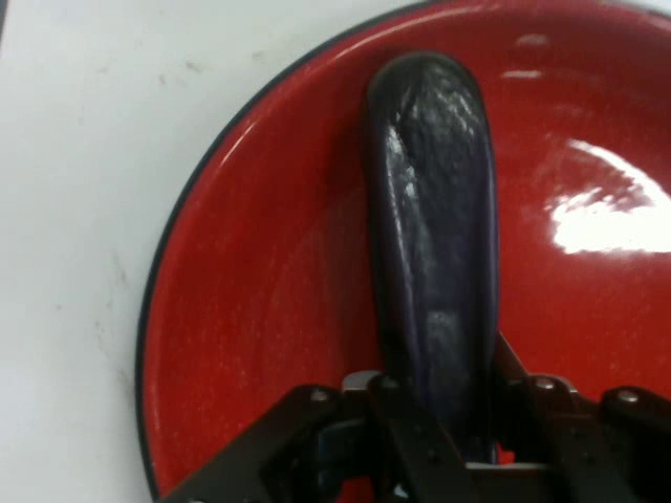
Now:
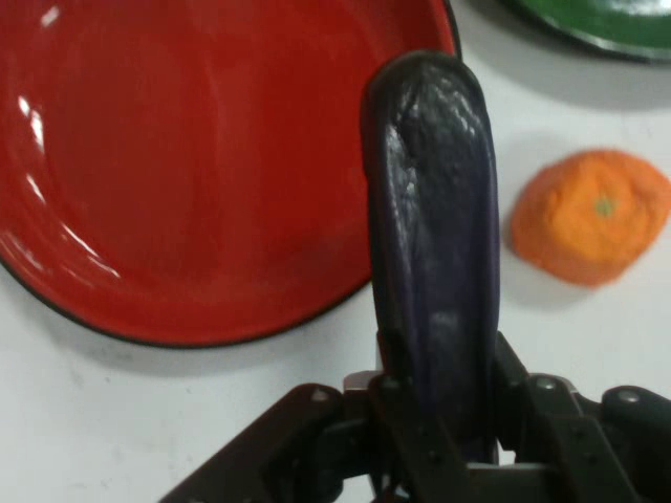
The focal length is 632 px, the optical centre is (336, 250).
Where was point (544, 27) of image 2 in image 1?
out of view
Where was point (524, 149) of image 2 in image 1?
out of view
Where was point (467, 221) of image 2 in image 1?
moved
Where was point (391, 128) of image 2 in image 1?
moved
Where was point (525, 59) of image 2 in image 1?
out of view
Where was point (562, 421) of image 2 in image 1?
on the gripper
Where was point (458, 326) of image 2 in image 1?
moved
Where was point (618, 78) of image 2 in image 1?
out of view
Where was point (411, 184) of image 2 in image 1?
moved
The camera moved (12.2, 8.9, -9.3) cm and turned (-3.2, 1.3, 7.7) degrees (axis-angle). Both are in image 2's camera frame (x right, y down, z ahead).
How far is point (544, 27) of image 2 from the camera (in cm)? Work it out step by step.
Same point in image 1: out of view, so can't triangulate
Depth ~ 29.9 cm
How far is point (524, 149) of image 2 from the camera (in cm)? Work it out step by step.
Same point in image 1: out of view, so can't triangulate
Depth ~ 31.3 cm
